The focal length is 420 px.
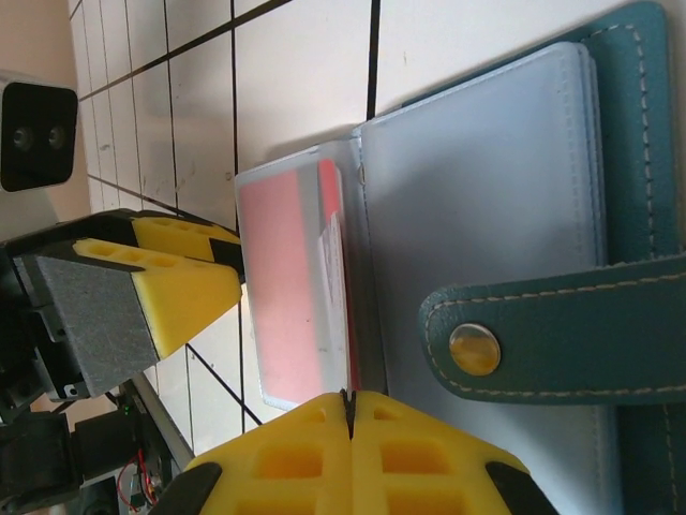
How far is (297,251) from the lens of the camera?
14.5 centimetres

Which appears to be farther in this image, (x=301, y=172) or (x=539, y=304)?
(x=301, y=172)

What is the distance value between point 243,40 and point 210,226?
90 millimetres

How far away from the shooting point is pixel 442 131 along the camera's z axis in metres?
0.100

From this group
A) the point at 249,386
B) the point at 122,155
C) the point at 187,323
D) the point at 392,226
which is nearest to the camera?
the point at 392,226

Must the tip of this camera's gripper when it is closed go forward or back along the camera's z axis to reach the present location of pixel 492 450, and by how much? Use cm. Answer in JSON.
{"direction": "back", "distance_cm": 2.7}

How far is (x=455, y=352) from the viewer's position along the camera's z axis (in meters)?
0.079

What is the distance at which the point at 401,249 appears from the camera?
4.50 inches

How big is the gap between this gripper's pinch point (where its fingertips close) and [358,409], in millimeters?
14

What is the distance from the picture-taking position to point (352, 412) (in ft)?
0.261

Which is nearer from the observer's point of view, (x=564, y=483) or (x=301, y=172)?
(x=564, y=483)

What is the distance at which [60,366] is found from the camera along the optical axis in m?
0.169

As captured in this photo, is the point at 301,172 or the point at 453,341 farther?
the point at 301,172

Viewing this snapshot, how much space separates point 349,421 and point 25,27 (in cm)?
75.9

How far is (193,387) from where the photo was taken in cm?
32.1

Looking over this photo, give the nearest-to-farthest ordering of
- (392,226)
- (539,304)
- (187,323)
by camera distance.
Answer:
(539,304), (392,226), (187,323)

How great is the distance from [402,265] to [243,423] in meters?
0.181

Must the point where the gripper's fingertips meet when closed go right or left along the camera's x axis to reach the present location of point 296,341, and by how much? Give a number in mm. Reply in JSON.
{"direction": "left", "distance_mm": 19}

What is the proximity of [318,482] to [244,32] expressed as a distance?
189mm

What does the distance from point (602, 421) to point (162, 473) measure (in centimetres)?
43.3

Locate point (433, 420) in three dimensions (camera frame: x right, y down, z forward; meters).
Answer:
(0.016, 0.028, 0.076)

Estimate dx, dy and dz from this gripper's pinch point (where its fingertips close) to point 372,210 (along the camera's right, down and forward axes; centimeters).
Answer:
(0.6, -4.9, 2.8)

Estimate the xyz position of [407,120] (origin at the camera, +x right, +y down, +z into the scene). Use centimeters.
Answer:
(1.7, -3.6, 10.8)

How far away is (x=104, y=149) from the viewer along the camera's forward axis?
1.587 ft

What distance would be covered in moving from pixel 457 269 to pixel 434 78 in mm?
51

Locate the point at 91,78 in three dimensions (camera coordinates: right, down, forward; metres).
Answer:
(-0.291, -0.212, 0.486)

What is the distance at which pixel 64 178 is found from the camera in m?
0.189
